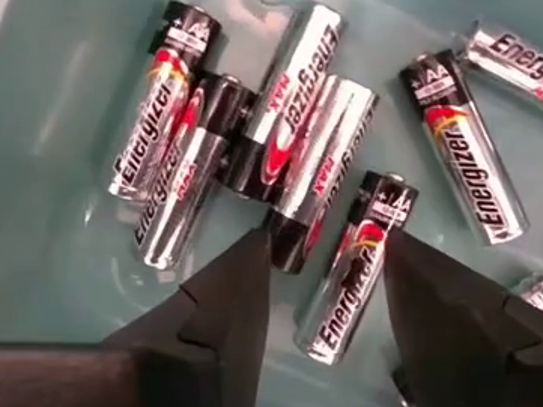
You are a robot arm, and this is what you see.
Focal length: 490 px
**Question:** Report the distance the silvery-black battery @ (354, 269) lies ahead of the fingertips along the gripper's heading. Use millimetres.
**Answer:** approximately 6 mm

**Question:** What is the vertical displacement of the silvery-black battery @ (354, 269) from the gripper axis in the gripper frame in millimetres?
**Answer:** down: 7 mm

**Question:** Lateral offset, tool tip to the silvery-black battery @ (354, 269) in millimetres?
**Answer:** right: 7 mm

